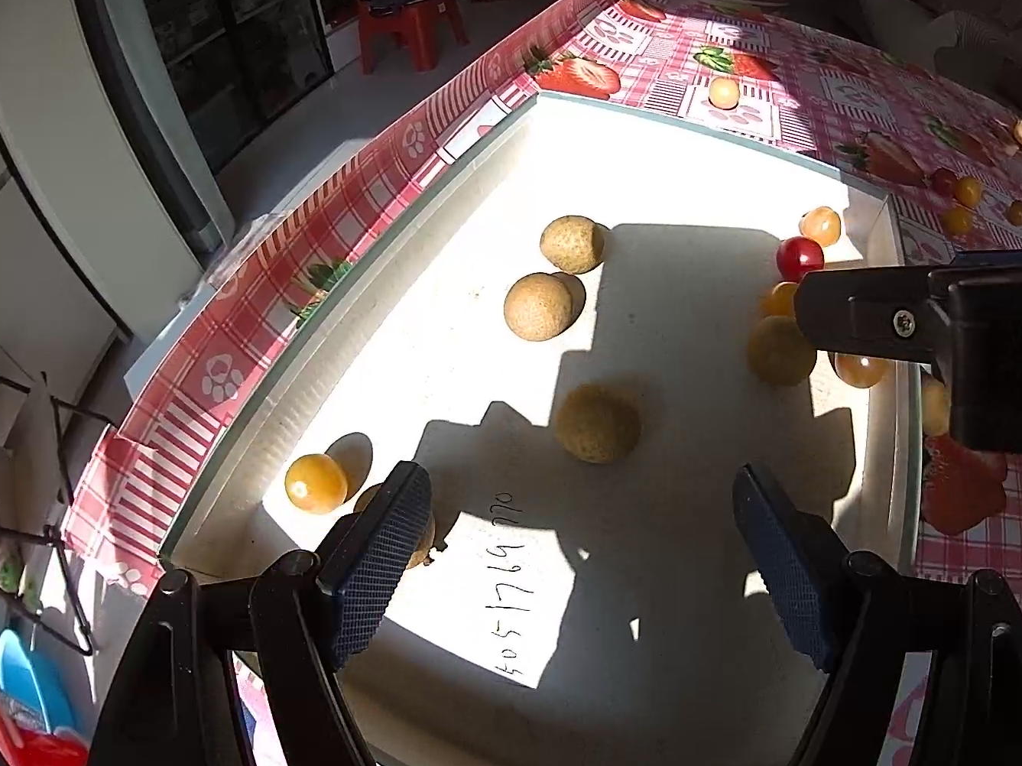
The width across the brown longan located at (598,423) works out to 27 millimeters.
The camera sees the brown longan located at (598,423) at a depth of 138 millimeters.
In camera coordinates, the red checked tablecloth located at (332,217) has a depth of 180 millimeters.
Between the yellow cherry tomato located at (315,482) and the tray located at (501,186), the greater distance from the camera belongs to the tray.
